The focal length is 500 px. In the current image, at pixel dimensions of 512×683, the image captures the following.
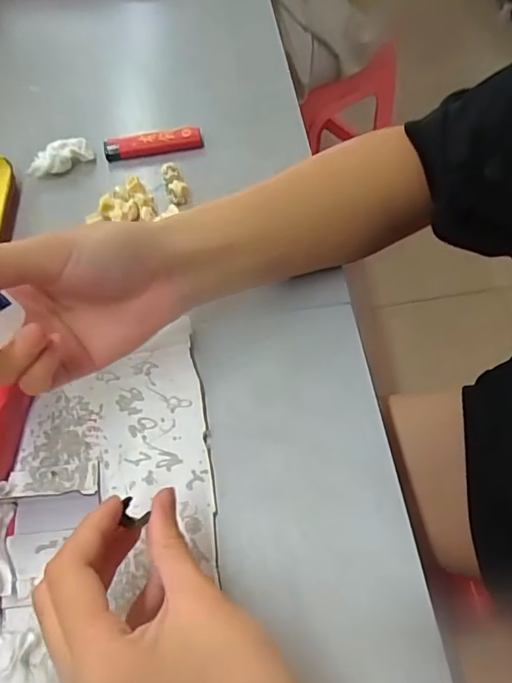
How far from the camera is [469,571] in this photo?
0.42 meters

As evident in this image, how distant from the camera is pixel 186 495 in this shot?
0.27 meters

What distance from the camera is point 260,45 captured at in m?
0.72

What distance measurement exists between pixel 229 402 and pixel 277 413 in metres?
0.03

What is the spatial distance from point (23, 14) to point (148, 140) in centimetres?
26.1

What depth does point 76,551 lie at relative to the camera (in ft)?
0.59

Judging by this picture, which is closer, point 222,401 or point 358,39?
point 222,401

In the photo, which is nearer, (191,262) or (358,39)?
(191,262)

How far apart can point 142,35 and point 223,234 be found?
16.16 inches

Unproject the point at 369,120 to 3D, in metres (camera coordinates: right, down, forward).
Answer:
(0.252, -0.484, 1.218)

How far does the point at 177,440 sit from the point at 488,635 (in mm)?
318

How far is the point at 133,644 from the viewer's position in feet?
0.52

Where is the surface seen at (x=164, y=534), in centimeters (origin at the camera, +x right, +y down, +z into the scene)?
(-4.1, 8.6, 21.1)

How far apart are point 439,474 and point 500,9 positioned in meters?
1.94

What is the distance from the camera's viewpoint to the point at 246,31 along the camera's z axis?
0.69 metres

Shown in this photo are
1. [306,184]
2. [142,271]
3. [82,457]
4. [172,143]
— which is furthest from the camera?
[172,143]

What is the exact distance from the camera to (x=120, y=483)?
279 millimetres

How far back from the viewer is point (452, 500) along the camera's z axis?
449 millimetres

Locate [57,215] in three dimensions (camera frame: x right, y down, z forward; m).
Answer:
(-0.168, -0.102, 0.433)

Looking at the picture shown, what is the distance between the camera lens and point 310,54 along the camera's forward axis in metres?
0.88

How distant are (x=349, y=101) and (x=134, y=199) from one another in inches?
35.14

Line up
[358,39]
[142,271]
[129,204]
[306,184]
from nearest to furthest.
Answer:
[142,271]
[306,184]
[129,204]
[358,39]

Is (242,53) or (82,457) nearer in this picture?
(82,457)
